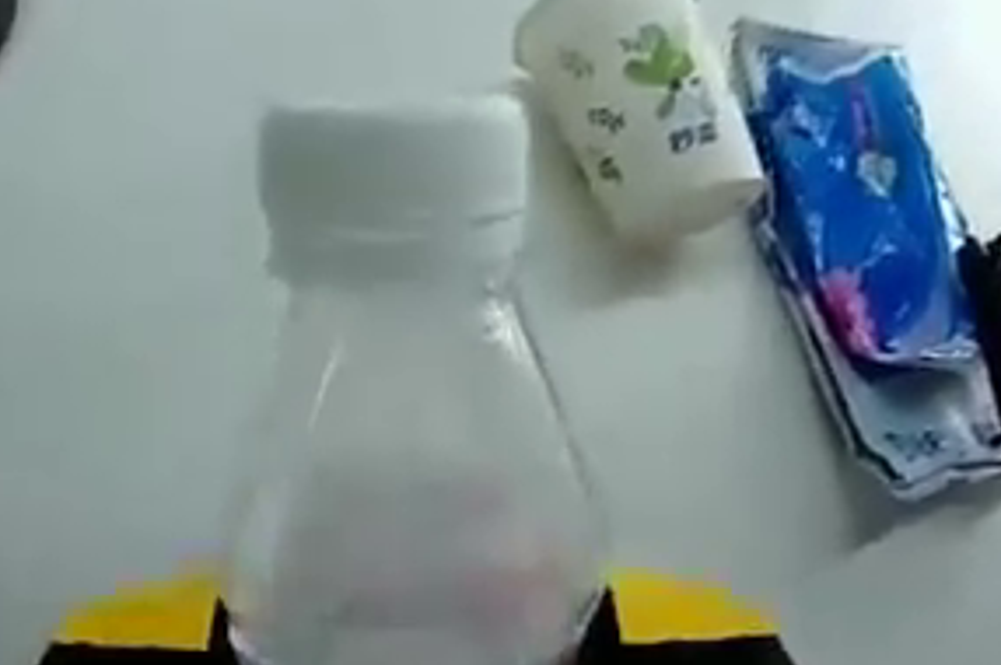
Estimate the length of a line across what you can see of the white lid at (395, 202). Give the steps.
Actual span: about 1.6 cm
Opposite edges: (390, 108), (399, 272)
Span in the image = sqrt((399 - 390)^2 + (272 - 108)^2) = 164 px
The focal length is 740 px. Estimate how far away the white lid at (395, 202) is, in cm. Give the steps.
Depth = focal length * actual span / span in the image = 740 * 1.6 / 164 = 7.2 cm
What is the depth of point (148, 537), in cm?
18.1
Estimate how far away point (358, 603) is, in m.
0.079
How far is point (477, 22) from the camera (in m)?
0.290
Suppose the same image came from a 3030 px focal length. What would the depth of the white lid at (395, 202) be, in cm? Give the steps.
Depth = focal length * actual span / span in the image = 3030 * 1.6 / 164 = 29.6 cm
